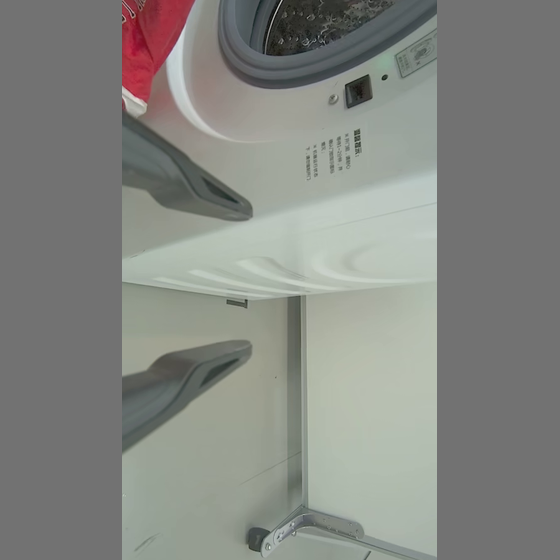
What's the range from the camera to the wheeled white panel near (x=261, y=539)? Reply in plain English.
From the lens, the wheeled white panel near (x=261, y=539) is about 73.4 cm away.
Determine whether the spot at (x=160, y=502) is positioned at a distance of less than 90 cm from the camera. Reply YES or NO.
YES
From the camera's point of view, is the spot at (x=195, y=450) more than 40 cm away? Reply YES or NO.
YES
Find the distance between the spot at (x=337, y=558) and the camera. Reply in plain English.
As far as I can tell, the spot at (x=337, y=558) is 115.7 cm from the camera.
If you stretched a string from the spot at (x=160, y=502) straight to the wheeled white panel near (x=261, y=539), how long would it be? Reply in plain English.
The spot at (x=160, y=502) and the wheeled white panel near (x=261, y=539) sit about 30.9 cm from each other.
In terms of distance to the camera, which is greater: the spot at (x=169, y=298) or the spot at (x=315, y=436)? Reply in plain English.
Seen from the camera, of the spot at (x=169, y=298) and the spot at (x=315, y=436) the further one is the spot at (x=315, y=436).
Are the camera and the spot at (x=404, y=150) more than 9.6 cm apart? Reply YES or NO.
YES
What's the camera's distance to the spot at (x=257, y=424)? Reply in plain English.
The z-distance from the camera to the spot at (x=257, y=424) is 83.9 cm.
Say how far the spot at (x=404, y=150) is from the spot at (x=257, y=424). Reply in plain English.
A straight line from the spot at (x=404, y=150) to the spot at (x=257, y=424) would be 80.2 cm long.
